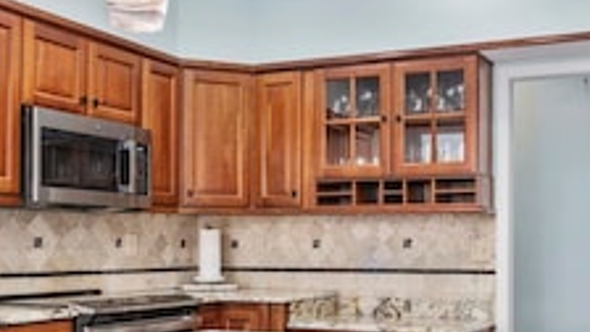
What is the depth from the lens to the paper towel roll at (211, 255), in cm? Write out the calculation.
Edge pixels: (209, 226), (209, 284)
Actual span across the line of sight ≈ 34.8 cm
Span in the image = 284 − 226 = 58 px
Focal length ≈ 810 px
Depth = focal length × actual span / span in the image = 810 × 34.8 / 58 = 486.0 cm
